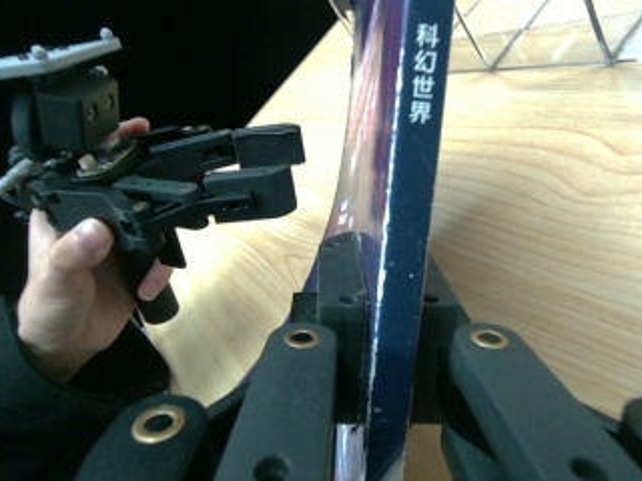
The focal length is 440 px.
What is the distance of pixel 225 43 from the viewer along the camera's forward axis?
1.349 metres

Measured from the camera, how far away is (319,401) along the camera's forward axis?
0.197 ft

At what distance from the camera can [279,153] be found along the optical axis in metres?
0.256

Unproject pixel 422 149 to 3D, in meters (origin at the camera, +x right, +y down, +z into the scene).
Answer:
(0.016, -0.014, 0.066)

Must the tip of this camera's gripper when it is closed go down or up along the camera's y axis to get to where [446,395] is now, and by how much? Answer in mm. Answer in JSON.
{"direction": "down", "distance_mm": 22}

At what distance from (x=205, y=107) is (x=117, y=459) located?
1.424 metres

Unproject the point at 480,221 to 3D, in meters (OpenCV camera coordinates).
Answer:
(0.083, -0.010, 0.225)

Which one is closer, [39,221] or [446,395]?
[446,395]

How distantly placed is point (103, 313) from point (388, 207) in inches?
9.61

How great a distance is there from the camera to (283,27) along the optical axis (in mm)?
1439

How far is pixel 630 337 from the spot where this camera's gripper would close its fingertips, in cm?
10.8

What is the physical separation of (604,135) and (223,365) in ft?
0.851

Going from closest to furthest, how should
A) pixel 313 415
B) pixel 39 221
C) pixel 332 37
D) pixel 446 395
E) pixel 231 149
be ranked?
1. pixel 313 415
2. pixel 446 395
3. pixel 39 221
4. pixel 231 149
5. pixel 332 37

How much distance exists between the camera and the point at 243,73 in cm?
140.4

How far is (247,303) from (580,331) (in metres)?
0.220

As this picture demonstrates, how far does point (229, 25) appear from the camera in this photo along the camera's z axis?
1341 mm

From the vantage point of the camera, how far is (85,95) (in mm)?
213

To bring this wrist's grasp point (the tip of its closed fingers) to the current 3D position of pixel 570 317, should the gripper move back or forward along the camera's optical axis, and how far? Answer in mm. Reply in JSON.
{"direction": "forward", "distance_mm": 55}

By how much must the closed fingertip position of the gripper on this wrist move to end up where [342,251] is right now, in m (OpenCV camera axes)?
(-0.006, -0.003, 0.004)

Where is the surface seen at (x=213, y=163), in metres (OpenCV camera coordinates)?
(-0.063, -0.045, 0.257)

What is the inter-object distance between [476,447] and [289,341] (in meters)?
0.035

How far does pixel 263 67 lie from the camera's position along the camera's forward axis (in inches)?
56.52

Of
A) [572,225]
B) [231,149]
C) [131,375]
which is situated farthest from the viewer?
[131,375]

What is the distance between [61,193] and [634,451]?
22.4cm

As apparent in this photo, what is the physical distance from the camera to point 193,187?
198mm

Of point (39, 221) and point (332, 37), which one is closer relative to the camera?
point (39, 221)
